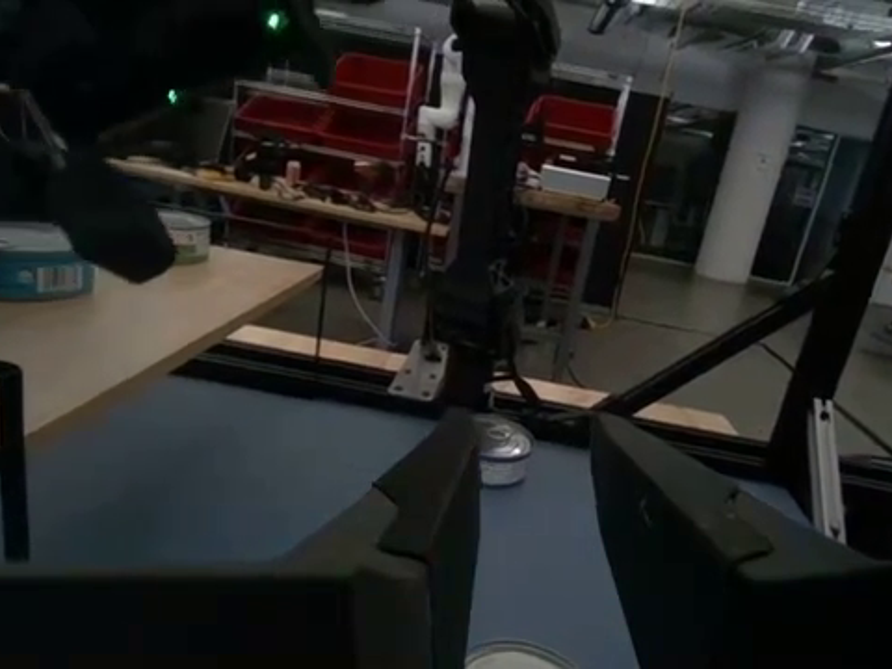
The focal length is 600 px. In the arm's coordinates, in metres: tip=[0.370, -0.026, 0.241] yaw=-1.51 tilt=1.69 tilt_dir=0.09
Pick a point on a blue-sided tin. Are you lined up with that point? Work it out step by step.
Blue-sided tin: pixel (12, 262)
Spot straight below the gripper: below the picture
Gap right in the picture ≈ -0.300 m
Gap up in the picture ≈ 0.262 m
Picture right, in the arm's axes = (cos(yaw), sin(yaw)) = (cos(-1.51), sin(-1.51)) = (0.061, -0.998)
Picture up, in the arm's axes = (-sin(yaw), cos(yaw)) = (0.998, 0.061)
Move = gap right × picture right + gap up × picture up = -0.300 × (0.061, -0.998) + 0.262 × (0.998, 0.061) = (0.243, 0.315) m
New position = tip + move = (0.370, -0.026) + (0.243, 0.315) = (0.613, 0.289) m
Distance to move = √(0.243² + 0.315²) = 0.398 m
Lined up (within 0.02 m)? 0.398 ≥ 0.02, so no
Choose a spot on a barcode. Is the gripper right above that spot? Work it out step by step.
Barcode: pixel (62, 279)
Spot straight below the gripper: below the picture
Gap right in the picture ≈ -0.282 m
Gap up in the picture ≈ 0.283 m
Picture right, in the arm's axes = (cos(yaw), sin(yaw)) = (cos(-1.51), sin(-1.51)) = (0.061, -0.998)
Picture up, in the arm's axes = (-sin(yaw), cos(yaw)) = (0.998, 0.061)
Move = gap right × picture right + gap up × picture up = -0.282 × (0.061, -0.998) + 0.283 × (0.998, 0.061) = (0.265, 0.299) m
New position = tip + move = (0.370, -0.026) + (0.265, 0.299) = (0.635, 0.273) m
Distance to move = √(0.265² + 0.299²) = 0.400 m
Lined up (within 0.02 m)? 0.400 ≥ 0.02, so no
